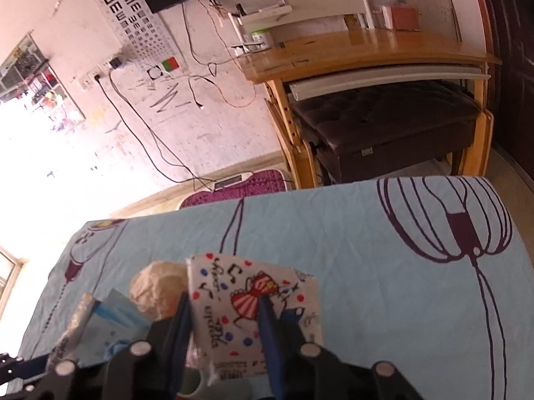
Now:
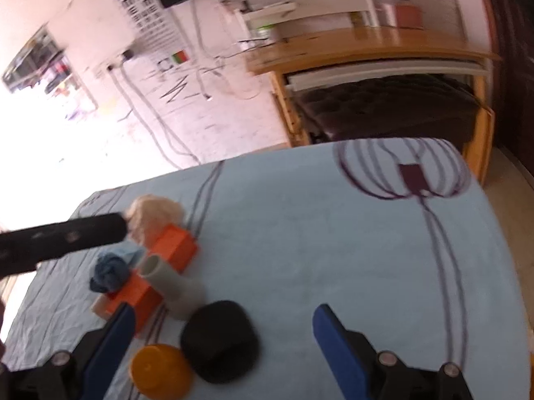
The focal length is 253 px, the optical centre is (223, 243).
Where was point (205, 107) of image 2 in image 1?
[197, 116]
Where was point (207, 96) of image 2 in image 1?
[199, 105]
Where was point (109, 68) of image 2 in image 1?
[97, 77]
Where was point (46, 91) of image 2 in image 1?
[33, 102]
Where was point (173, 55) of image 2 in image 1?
[163, 62]
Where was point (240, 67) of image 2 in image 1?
[233, 73]
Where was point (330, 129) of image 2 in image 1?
[333, 140]
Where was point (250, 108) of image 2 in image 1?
[244, 116]
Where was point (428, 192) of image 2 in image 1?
[479, 250]
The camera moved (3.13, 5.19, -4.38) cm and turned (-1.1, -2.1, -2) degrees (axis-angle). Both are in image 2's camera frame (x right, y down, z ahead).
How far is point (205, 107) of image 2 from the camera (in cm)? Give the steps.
In image 1: (197, 116)
Lens distortion: too large to triangulate
Depth by eye ≈ 133.5 cm
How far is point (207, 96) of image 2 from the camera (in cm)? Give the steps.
In image 1: (199, 105)
Lens distortion: too large to triangulate
Depth by eye ≈ 128.2 cm
